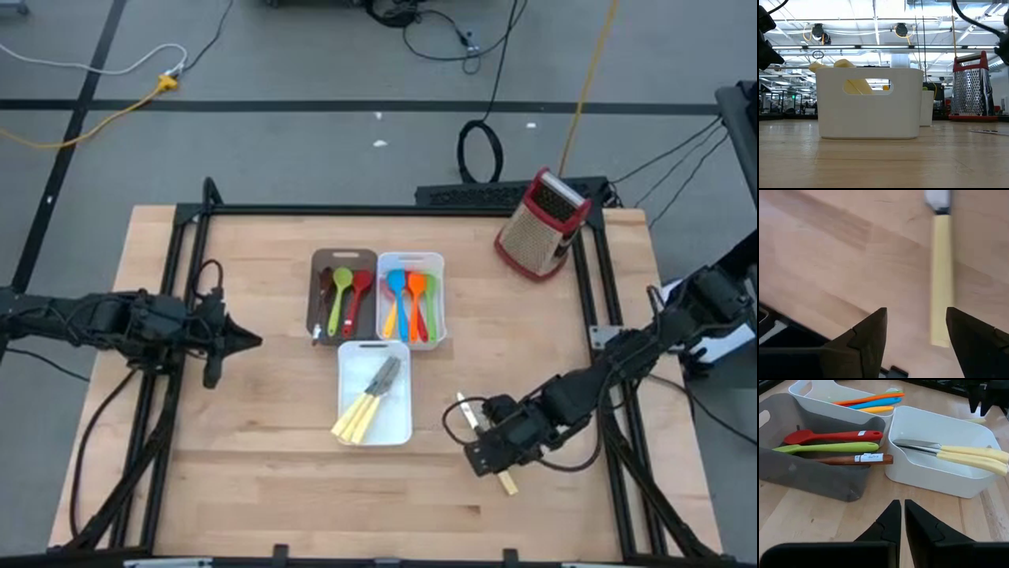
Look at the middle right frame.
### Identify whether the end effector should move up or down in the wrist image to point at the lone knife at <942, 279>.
up

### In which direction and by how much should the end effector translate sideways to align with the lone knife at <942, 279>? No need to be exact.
right: 2 cm

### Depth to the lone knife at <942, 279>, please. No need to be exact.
approx. 13 cm

